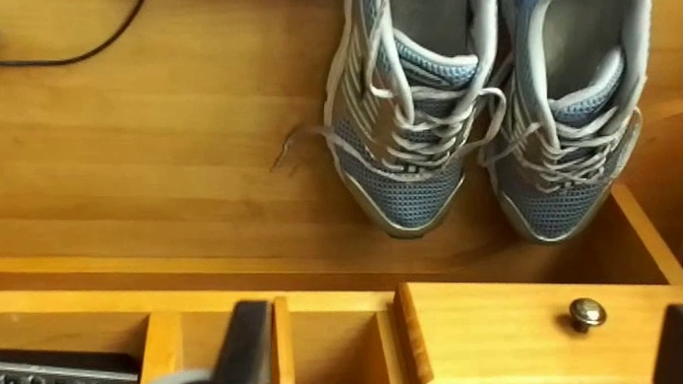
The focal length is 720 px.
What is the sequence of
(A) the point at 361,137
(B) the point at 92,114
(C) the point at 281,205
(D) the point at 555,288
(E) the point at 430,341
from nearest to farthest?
1. (E) the point at 430,341
2. (D) the point at 555,288
3. (A) the point at 361,137
4. (B) the point at 92,114
5. (C) the point at 281,205

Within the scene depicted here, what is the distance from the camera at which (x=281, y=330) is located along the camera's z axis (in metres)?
0.420

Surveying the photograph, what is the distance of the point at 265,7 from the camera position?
1.637 feet

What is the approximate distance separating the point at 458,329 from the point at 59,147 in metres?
0.326

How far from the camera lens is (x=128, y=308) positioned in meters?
0.429

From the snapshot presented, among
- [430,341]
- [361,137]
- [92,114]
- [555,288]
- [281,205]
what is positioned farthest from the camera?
[281,205]

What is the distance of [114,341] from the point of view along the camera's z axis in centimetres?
43.8

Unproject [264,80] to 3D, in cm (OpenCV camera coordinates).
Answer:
(-5.6, -8.1, 53.2)

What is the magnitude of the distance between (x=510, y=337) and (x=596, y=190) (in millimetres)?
183

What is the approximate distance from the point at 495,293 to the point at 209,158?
247 millimetres

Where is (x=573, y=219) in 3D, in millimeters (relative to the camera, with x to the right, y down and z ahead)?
(178, 21, 562)

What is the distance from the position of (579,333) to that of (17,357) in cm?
33.6

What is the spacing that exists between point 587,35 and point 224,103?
255mm

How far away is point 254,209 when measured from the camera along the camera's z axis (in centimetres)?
60.0

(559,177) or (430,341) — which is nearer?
(430,341)

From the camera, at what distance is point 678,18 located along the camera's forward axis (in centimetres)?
54.2

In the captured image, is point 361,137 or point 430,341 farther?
point 361,137

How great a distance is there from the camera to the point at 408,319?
0.423m

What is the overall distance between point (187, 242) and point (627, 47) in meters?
0.368

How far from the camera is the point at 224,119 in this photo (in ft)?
1.791

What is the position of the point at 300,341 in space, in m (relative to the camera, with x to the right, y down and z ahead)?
(-0.027, 0.097, 0.461)

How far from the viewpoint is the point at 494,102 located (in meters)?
0.448

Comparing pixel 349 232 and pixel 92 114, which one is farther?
pixel 349 232
